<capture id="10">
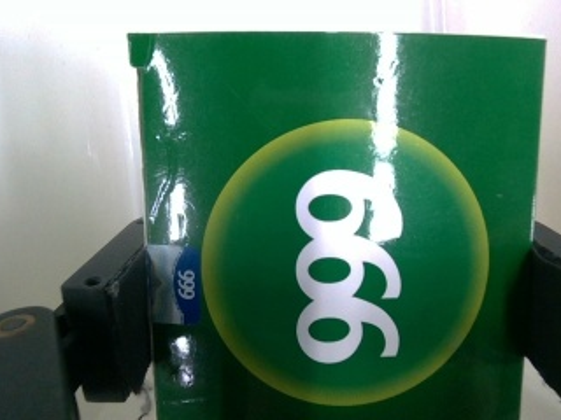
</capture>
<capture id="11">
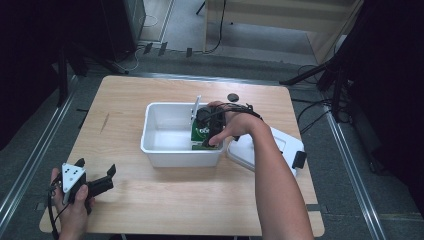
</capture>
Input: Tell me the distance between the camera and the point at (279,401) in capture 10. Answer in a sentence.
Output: The point at (279,401) in capture 10 sits 7.8 cm from the camera.
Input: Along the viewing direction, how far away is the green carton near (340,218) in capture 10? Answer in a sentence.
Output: In camera coordinates, the green carton near (340,218) in capture 10 has a depth of 7.2 cm.
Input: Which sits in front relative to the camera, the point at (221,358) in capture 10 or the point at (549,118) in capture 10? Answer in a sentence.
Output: Comparing how far the point at (221,358) in capture 10 and the point at (549,118) in capture 10 are from the camera, the nearer is the point at (221,358) in capture 10.
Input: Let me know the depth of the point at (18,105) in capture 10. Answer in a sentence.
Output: The distance from the camera to the point at (18,105) in capture 10 is 16.9 cm.
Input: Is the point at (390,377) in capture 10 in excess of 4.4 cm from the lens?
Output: yes
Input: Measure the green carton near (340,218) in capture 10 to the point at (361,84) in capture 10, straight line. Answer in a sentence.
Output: The vector from the green carton near (340,218) in capture 10 to the point at (361,84) in capture 10 has a length of 2.5 cm.
